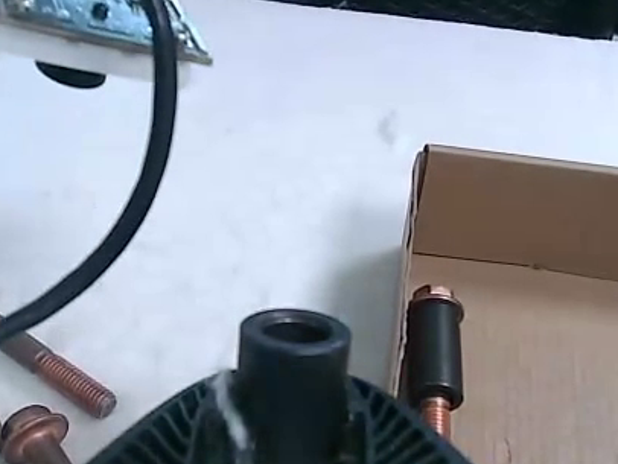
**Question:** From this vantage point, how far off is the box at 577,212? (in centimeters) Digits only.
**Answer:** 30.1

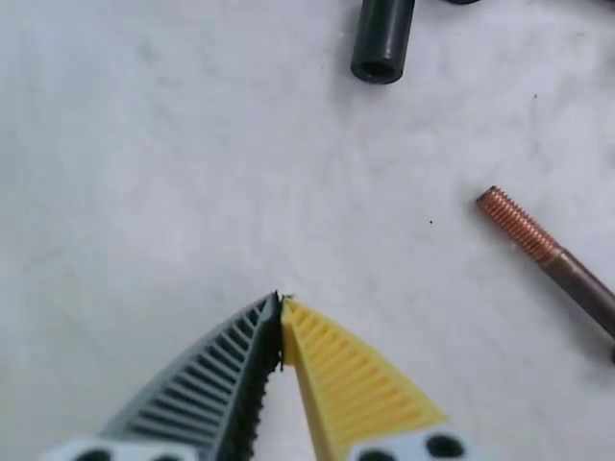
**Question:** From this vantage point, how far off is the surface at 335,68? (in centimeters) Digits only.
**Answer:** 15.9

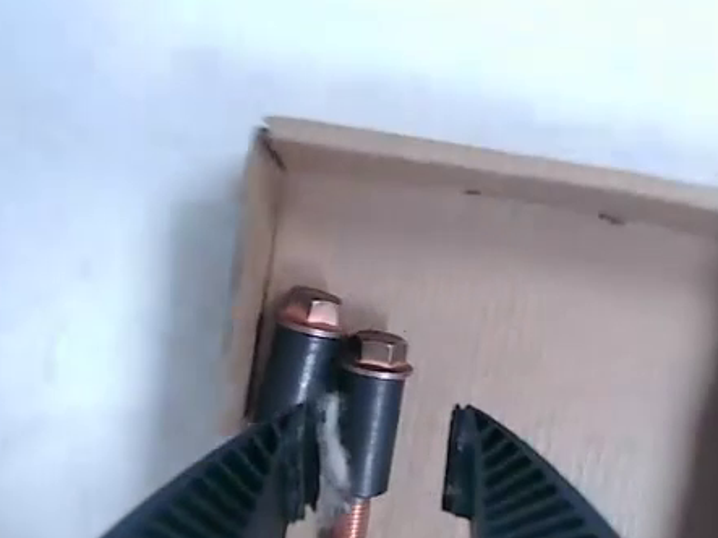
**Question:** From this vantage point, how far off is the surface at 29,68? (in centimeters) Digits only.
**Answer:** 19.8

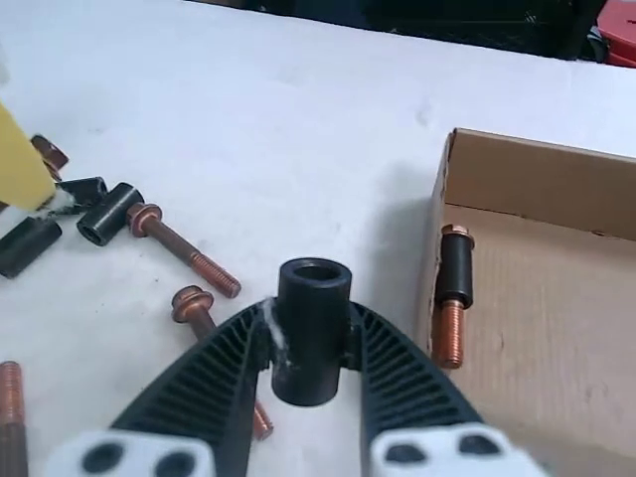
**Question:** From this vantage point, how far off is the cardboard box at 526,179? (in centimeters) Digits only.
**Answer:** 26.3

